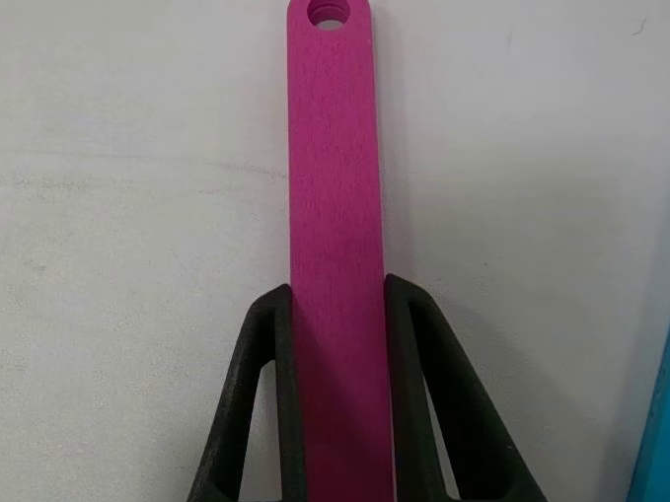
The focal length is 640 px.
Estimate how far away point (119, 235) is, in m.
0.138
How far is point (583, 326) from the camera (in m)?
0.124
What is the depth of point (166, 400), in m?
0.129
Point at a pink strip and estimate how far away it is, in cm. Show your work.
Position in the image: (334, 149)
Opposite edges: (294, 298), (382, 294)
Size in the image = sqrt((382 - 294)^2 + (298 - 294)^2) = 88 px
Real size ≈ 1.7 cm
Distance from the camera = focal length * real size / size in the image = 640 * 1.7 / 88 = 12.4 cm
